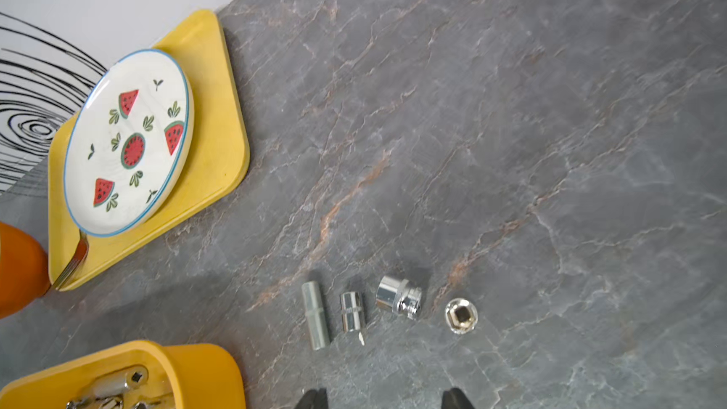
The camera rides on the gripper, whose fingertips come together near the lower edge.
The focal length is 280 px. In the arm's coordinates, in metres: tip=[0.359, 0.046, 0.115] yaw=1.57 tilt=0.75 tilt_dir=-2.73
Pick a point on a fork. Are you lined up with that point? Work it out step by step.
Fork: pixel (73, 262)
Going straight down, the gripper lands at: (438, 355)
Gap right in the image ≈ -0.431 m
Gap up in the image ≈ 0.076 m
Image right, in the arm's axes = (cos(yaw), sin(yaw)) = (cos(1.57), sin(1.57)) = (0.001, 1.000)
Image up, in the arm's axes = (-sin(yaw), cos(yaw)) = (-1.000, 0.001)
Move = gap right · image right + gap up · image up = -0.431 · (0.001, 1.000) + 0.076 · (-1.000, 0.001) = (-0.076, -0.431) m
Target = tip + move = (0.359, 0.046) + (-0.076, -0.431) = (0.283, -0.385) m
Length of the move = √((-0.076)² + (-0.431)²) = 0.438 m
Lined up (within 0.02 m)? 0.438 ≥ 0.02, so no
